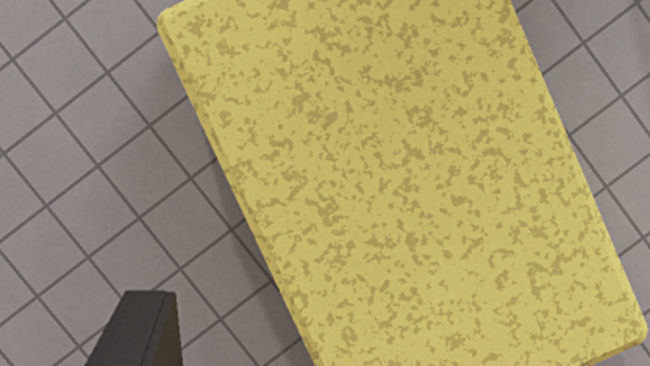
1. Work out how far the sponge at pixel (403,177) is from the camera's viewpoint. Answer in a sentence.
The sponge at pixel (403,177) sits 17.0 centimeters from the camera.
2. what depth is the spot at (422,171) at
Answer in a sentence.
The spot at (422,171) sits 17.0 centimeters from the camera.
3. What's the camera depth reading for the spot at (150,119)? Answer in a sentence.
Seen from the camera, the spot at (150,119) lies at a depth of 19.6 centimeters.
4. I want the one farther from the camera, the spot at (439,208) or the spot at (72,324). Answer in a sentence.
Of the two, the spot at (439,208) and the spot at (72,324), the farther is the spot at (72,324).
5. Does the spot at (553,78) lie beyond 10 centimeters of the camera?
yes
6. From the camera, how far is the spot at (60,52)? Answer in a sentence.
The spot at (60,52) sits 19.5 centimeters from the camera.
